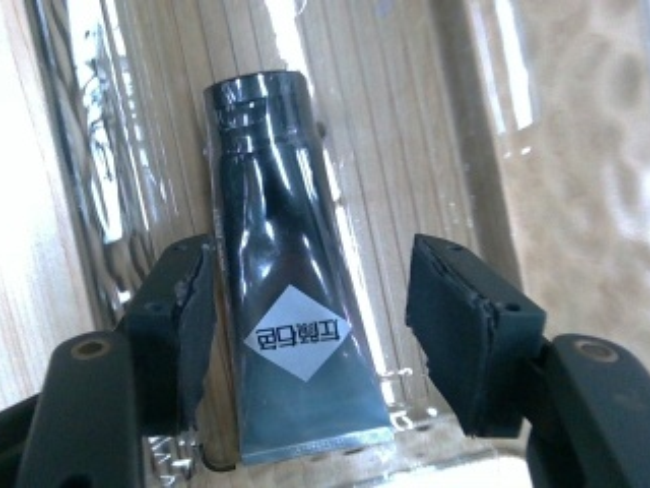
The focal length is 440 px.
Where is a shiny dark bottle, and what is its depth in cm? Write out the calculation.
Location: (307, 395)
Endpoints: (253, 76), (317, 451)
Size in the image = sqrt((317 - 253)**2 + (451 - 76)**2) = 380 px
True size ~ 12.2 cm
Distance from the camera = focal length * true size / size in the image = 440 * 12.2 / 380 = 14.1 cm
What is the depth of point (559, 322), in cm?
17.0
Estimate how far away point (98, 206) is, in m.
0.177
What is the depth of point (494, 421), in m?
0.077
